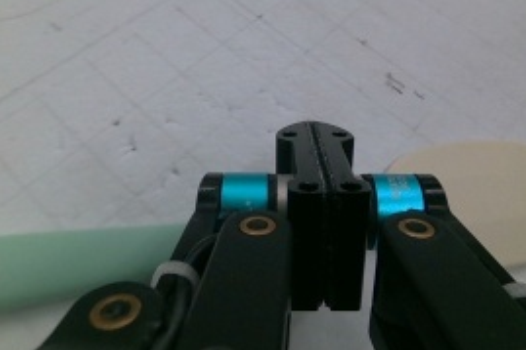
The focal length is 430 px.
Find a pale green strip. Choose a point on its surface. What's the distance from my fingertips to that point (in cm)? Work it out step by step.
Where the fingertips would meet: at (306, 167), depth ≈ 11.4 cm
Pale green strip: at (2, 272), depth ≈ 10.3 cm
Forward = object depth − fingertip depth = 10.3 − 11.4 = -1.1 cm
Right of the fingertips ≈ -7.5 cm
Down from the fingertips ≈ 2.5 cm
Straight-line distance = √(forward² + right² + down²) = √((-1.1)² + (-7.5)² + 2.5²) = 8.0 cm
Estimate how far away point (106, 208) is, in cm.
11.9
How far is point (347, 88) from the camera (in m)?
0.15
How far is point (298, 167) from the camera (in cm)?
8.3
